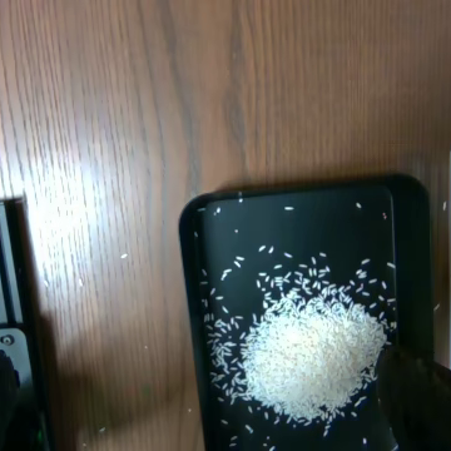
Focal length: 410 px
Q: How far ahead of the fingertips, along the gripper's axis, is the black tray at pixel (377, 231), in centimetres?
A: 23.6 cm
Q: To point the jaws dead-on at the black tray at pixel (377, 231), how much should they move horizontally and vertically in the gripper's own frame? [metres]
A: right: 0.158 m / down: 0.083 m
